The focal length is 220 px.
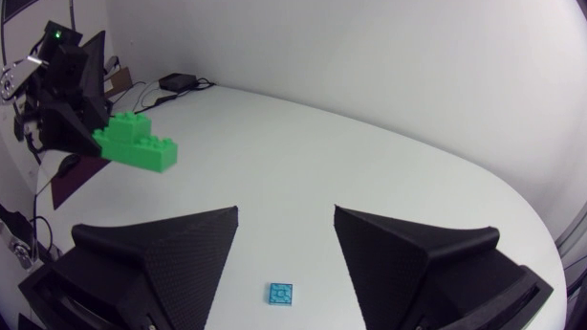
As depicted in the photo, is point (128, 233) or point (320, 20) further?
point (320, 20)

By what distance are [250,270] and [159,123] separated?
0.646 m

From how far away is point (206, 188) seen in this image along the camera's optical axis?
0.445 meters

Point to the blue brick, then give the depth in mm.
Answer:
(280, 294), 266 mm

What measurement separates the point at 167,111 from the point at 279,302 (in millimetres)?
802

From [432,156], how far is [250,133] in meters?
0.526

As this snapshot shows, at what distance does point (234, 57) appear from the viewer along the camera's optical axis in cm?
79.1

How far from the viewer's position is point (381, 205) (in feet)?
1.338

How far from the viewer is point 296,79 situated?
712 mm

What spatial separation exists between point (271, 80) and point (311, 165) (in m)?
0.432

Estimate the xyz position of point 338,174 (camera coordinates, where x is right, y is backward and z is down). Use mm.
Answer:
(101, -477, 22)

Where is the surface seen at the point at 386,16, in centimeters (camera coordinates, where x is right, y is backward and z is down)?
(24.6, -43.2, -38.1)

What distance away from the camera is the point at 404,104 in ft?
1.831

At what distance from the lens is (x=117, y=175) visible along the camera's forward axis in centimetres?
46.8

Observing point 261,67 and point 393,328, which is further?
point 261,67

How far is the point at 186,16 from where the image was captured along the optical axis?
0.775 meters

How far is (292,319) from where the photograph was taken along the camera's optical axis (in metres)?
0.252

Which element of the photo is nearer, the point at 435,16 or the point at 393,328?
the point at 393,328
